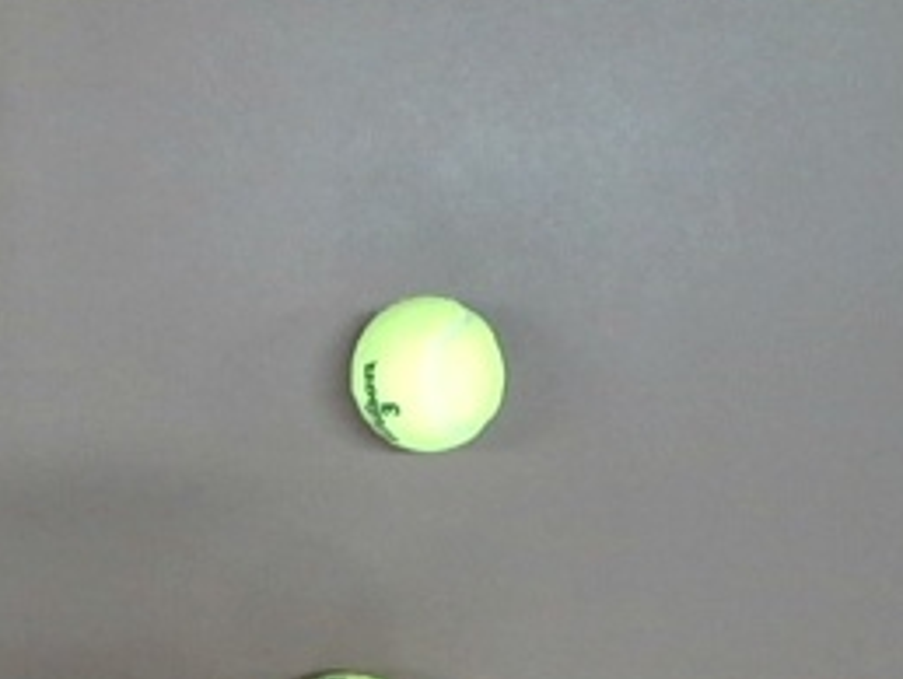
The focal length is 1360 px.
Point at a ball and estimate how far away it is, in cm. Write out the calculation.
Position in the image: (425, 365)
Endpoints: (373, 319), (482, 428)
Size in pixels = √((482 − 373)² + (428 − 319)²) = 154 px
Real size ≈ 6.7 cm
Depth = focal length × real size / size in pixels = 1360 × 6.7 / 154 = 59.2 cm
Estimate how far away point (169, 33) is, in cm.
60.1
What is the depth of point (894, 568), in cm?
65.0
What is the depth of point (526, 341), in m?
0.63
